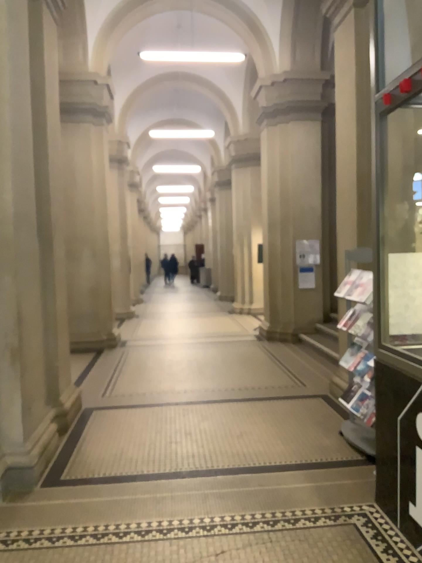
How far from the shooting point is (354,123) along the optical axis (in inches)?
184

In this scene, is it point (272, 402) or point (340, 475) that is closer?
point (340, 475)

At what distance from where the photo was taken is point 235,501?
9.88 feet

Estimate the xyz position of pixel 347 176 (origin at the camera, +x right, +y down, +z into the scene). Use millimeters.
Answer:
(1383, -1001, 4777)

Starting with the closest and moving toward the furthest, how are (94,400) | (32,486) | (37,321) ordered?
(32,486) → (37,321) → (94,400)

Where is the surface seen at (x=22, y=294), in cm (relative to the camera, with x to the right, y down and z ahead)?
(-134, 14, 339)

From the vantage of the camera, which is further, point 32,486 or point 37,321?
point 37,321

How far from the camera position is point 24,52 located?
386 centimetres

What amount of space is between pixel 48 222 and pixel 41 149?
0.63 meters

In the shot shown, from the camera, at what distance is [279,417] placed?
4441mm

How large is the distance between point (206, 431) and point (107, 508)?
1.35 meters

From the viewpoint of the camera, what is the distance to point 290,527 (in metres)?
2.71

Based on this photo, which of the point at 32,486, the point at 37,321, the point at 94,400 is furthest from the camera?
the point at 94,400

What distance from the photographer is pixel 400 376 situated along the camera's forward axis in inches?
105

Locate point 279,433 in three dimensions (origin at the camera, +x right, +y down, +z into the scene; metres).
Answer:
(0.59, 1.36, 4.08)

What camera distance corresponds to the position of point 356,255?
4.16m

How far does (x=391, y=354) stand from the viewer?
2.76 meters

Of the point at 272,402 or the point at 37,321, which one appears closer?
the point at 37,321

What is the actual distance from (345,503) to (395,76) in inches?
124

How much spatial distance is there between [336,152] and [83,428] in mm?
3688

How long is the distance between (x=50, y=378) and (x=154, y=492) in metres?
1.71

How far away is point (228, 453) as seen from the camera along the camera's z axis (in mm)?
3717

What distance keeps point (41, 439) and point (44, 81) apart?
10.3ft
